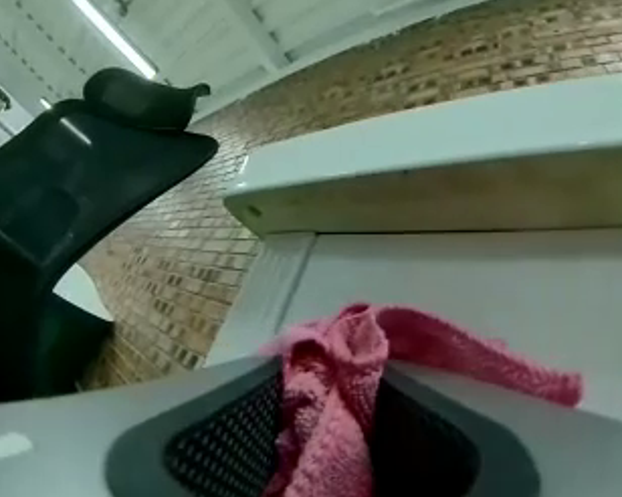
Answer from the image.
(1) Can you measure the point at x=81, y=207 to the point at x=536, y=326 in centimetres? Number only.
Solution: 62.3
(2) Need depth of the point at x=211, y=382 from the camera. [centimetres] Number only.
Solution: 8.4
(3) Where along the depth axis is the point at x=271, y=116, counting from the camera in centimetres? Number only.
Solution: 181.7
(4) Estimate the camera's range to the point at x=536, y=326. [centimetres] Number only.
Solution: 9.8
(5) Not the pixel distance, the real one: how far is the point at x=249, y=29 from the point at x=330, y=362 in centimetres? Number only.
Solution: 278.2
